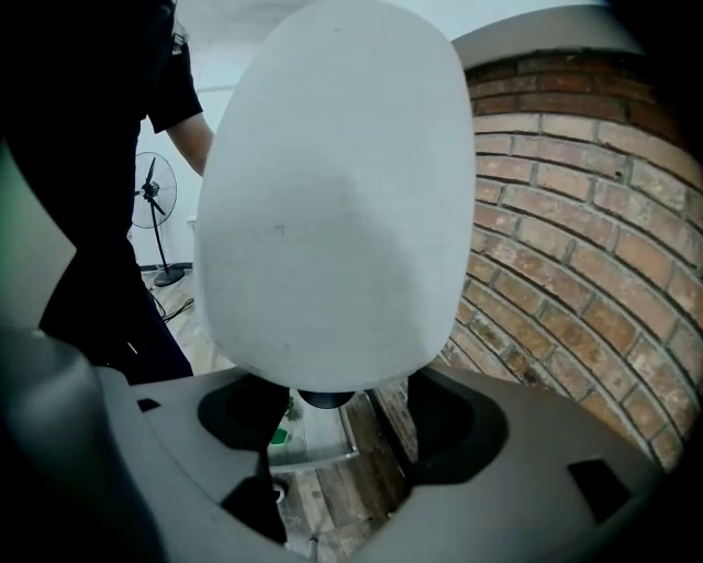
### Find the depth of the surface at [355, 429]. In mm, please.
I'd say 695mm.

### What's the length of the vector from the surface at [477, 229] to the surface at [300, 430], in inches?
That's roughly 31.1in.

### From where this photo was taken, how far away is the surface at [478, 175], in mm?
311mm from the camera.

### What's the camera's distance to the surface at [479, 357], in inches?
13.0in.

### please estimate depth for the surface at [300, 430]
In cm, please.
43.2cm from the camera.

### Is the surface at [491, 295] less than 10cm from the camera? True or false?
False.

